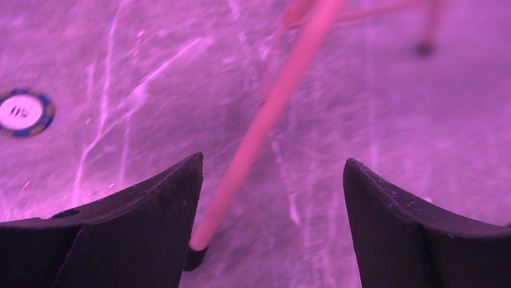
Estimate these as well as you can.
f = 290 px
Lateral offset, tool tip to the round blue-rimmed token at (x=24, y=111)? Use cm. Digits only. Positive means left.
+19.8
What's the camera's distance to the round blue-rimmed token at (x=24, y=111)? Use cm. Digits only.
22.5
